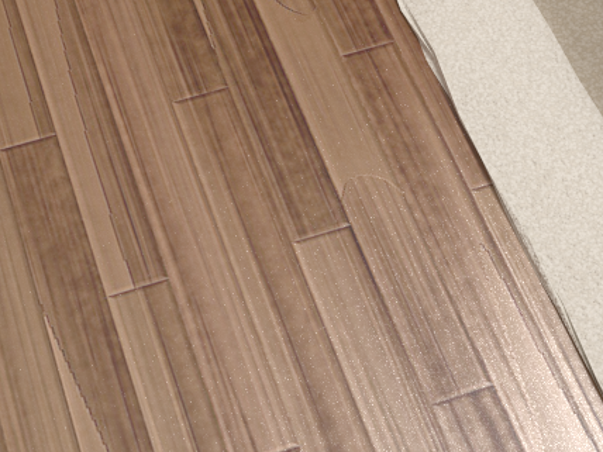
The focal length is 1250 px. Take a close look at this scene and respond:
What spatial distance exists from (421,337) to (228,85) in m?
0.50

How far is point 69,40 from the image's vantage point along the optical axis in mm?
1894

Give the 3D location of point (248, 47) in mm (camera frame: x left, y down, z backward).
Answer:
(79, -263, -1880)

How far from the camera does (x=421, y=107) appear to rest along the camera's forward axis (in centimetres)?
181

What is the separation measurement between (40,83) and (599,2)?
84cm

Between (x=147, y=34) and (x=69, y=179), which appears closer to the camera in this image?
(x=69, y=179)

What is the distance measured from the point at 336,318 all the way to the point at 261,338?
0.10 meters

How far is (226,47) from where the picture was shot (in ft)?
6.17

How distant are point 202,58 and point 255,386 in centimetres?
55

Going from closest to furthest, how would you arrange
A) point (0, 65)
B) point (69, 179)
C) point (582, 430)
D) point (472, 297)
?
point (582, 430) → point (472, 297) → point (69, 179) → point (0, 65)

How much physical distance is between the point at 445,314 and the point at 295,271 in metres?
0.21

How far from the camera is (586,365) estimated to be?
5.14 ft

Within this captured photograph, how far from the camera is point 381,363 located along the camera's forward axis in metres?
1.58

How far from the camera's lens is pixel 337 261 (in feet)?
5.47

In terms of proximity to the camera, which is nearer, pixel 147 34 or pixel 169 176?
pixel 169 176

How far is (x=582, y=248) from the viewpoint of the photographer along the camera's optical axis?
5.46 ft

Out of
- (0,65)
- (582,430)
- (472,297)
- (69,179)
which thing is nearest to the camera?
(582,430)

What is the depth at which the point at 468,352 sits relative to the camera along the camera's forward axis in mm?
1586

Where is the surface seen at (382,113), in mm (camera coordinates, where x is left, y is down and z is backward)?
(-115, -159, -1805)

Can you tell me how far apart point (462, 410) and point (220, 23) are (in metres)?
0.72

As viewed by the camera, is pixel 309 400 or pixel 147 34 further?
pixel 147 34

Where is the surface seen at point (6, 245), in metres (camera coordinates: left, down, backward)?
(0.40, 0.03, -1.69)

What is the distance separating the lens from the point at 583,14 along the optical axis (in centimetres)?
189
